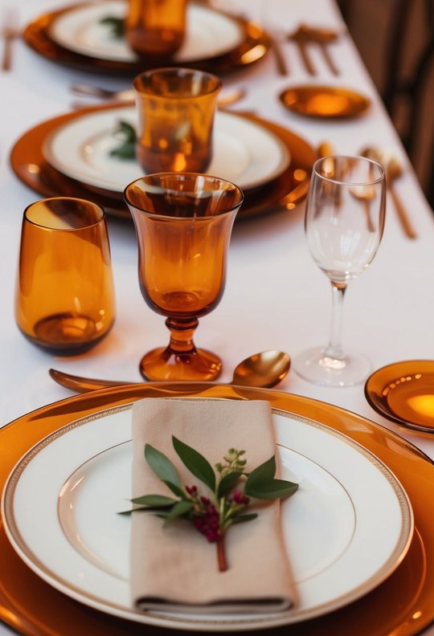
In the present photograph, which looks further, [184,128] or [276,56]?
[276,56]

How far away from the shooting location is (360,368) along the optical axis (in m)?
0.96

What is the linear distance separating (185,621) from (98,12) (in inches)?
51.5

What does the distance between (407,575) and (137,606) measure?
0.60 feet

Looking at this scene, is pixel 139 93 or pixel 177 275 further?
pixel 139 93

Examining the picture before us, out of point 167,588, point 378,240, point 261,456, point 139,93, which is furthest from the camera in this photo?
point 139,93

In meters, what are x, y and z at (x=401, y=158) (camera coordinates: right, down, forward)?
(0.24, -0.20, 1.36)

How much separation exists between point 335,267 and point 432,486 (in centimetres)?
24

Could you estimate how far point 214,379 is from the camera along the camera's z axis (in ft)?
3.06

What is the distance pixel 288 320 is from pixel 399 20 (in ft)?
4.32

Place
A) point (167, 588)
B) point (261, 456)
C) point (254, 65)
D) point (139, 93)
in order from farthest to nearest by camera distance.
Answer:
point (254, 65), point (139, 93), point (261, 456), point (167, 588)

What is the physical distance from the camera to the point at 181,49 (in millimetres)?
1587

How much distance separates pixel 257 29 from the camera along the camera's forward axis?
1.70 m

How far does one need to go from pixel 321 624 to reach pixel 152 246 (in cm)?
34

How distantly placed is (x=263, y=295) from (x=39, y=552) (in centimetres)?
46

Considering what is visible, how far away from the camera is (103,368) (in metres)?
0.95

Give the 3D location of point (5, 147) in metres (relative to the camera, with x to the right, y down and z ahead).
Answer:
(-0.27, -0.22, 1.35)

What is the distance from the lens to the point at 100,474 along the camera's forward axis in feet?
2.50

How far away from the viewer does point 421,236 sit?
47.1 inches

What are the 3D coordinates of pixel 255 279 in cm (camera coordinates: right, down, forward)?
(4, -4, 110)

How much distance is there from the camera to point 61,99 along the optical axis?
1498 millimetres

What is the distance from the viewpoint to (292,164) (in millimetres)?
1261
